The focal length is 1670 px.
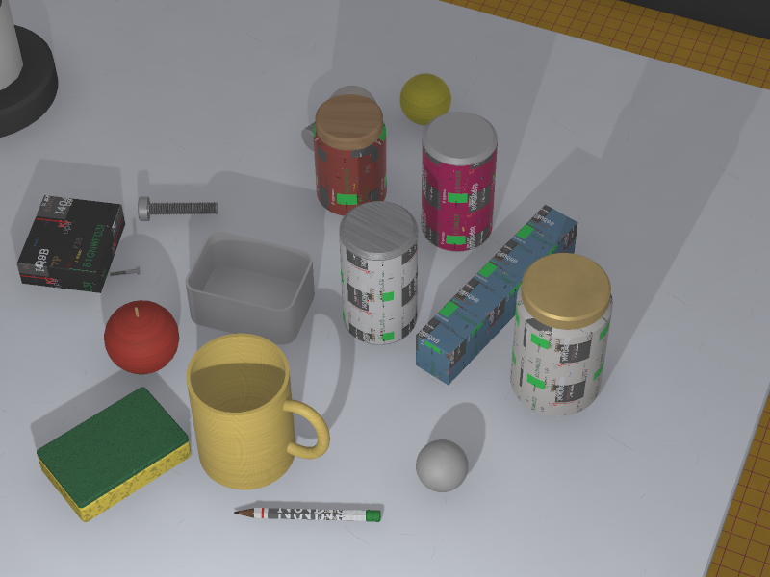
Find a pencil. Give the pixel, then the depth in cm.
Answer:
[312, 514], 134.2 cm

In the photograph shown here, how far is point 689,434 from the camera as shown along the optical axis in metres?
1.400

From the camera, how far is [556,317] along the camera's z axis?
1.312 m

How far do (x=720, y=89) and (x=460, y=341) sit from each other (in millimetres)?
447

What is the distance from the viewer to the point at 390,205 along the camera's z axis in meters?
1.404

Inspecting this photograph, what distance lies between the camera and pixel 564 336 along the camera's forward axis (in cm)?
132.3

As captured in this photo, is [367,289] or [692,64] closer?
[367,289]

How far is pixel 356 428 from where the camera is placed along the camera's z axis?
1406mm

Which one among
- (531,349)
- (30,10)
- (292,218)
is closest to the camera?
(531,349)

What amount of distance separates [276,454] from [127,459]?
122 millimetres

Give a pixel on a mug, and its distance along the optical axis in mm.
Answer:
(253, 434), 1310 mm

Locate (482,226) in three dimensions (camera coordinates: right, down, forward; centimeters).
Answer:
(8.9, -5.6, 151.2)

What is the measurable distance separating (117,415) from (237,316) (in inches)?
5.58

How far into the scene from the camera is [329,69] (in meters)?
1.691

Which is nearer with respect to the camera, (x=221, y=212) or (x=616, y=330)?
(x=616, y=330)

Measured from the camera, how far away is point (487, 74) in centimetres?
168.4

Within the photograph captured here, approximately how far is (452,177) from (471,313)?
12.1cm

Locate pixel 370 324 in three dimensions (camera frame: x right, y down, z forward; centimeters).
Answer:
(-1.3, 3.1, 143.7)

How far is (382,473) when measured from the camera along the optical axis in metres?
1.377
